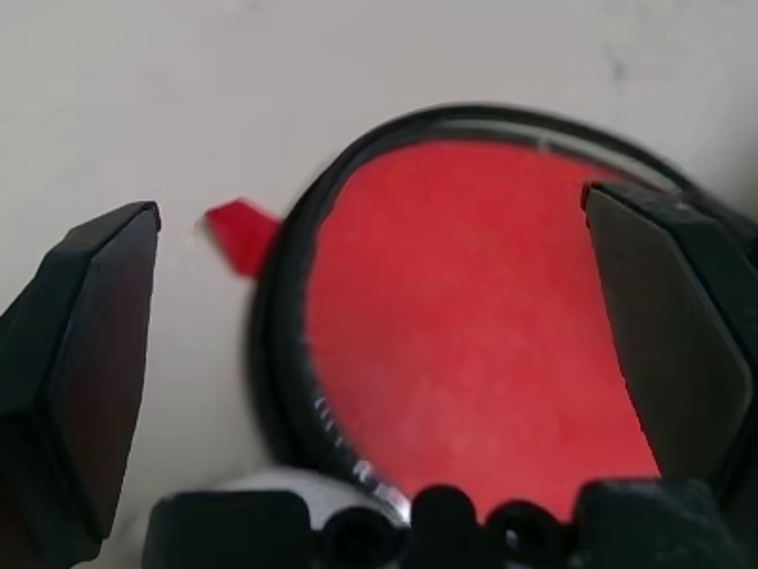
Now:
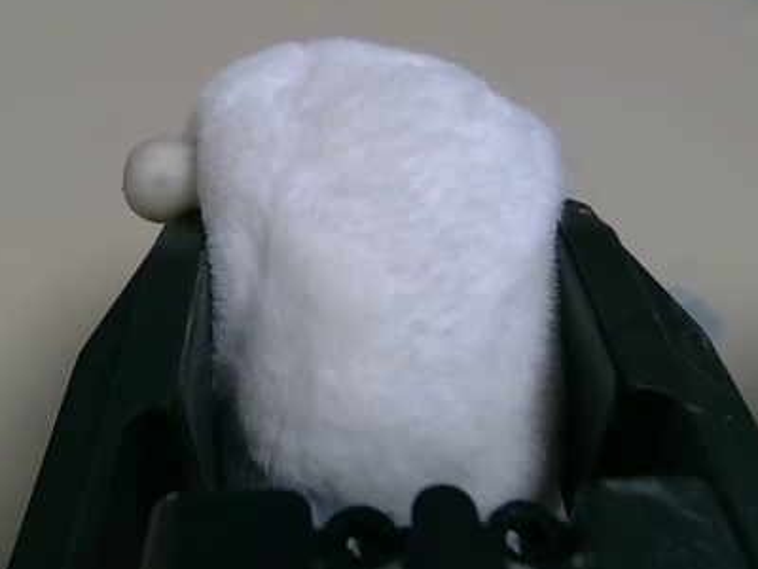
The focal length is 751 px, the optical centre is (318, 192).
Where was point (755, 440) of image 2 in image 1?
on the gripper
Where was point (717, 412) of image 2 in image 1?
on the gripper
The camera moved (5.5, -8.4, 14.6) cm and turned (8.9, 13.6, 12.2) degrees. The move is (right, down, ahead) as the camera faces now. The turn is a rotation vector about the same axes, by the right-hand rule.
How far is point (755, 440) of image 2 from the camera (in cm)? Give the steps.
In image 1: it moves with the camera, so can't triangulate
Depth ≈ 7.2 cm
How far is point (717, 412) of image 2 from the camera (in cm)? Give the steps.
In image 1: it moves with the camera, so can't triangulate
Depth ≈ 7.5 cm
